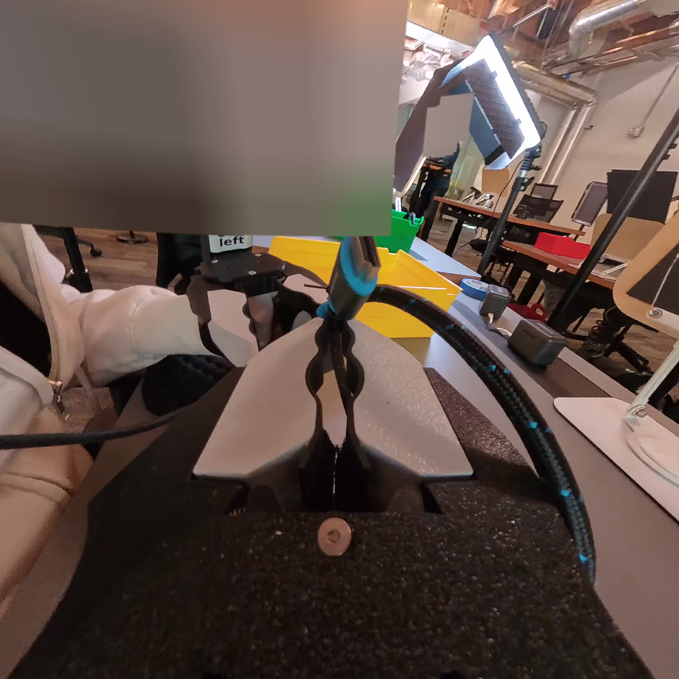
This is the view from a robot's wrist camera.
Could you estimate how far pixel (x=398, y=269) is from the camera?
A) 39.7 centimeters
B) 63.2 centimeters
B
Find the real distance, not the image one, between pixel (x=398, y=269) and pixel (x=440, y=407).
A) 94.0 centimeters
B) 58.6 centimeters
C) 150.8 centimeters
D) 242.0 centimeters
B
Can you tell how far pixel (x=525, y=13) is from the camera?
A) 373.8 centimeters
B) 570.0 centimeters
A
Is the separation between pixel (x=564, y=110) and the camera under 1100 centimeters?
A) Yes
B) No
A
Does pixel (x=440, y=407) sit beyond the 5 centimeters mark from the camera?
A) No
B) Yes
B
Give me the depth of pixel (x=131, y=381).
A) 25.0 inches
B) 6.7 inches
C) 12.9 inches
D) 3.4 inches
C
